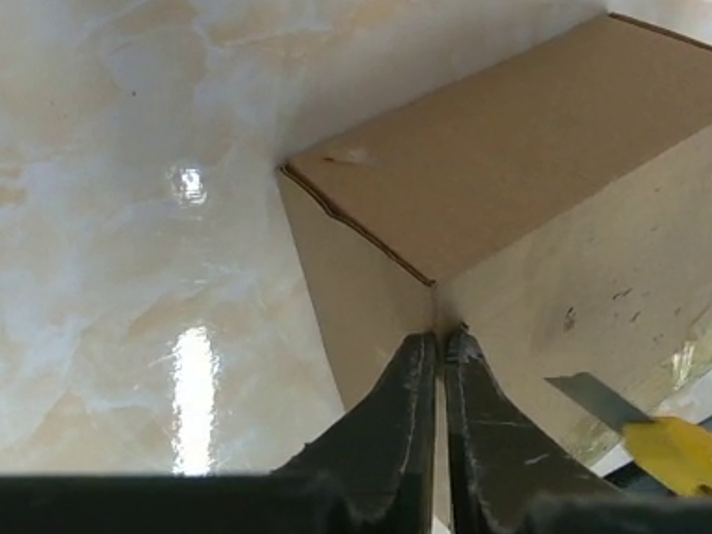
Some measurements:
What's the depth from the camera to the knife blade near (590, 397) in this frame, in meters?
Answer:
The camera is 0.171 meters from the knife blade near (590, 397).
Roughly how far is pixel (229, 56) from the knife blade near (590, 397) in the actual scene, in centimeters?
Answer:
That's roughly 11.3 centimeters.
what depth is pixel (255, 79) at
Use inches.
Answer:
Estimated at 6.3 inches.
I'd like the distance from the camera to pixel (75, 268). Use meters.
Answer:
About 0.161 meters from the camera.
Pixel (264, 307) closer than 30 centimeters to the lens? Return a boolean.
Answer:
True
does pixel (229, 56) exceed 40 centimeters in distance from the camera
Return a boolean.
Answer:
False
